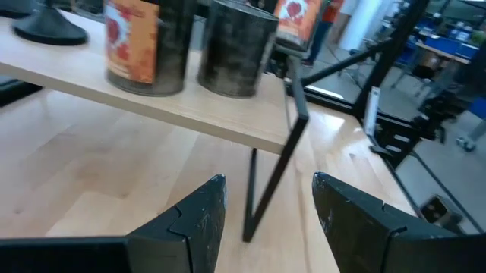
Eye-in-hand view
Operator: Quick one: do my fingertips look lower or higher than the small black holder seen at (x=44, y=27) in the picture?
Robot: lower
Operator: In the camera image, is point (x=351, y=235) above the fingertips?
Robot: no
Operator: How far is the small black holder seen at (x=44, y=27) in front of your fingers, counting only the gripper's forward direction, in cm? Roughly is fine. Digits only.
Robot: 18
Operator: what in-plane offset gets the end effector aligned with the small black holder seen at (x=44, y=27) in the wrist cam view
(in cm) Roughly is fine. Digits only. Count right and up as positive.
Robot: [-22, 8]
